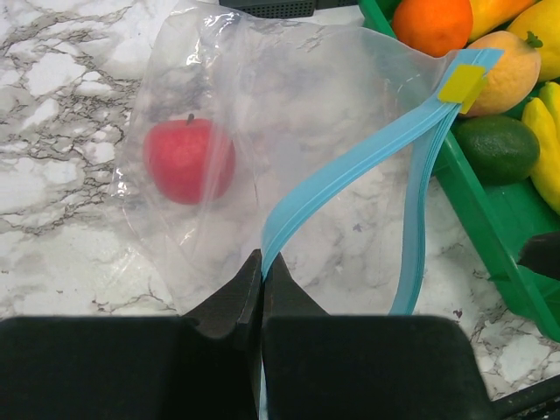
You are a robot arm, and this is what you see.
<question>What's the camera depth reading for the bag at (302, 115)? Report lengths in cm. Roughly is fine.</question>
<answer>roughly 36cm</answer>
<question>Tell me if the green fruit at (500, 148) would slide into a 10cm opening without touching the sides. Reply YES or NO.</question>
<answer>YES</answer>
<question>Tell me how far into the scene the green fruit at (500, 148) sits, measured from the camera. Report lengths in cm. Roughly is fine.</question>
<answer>roughly 31cm</answer>
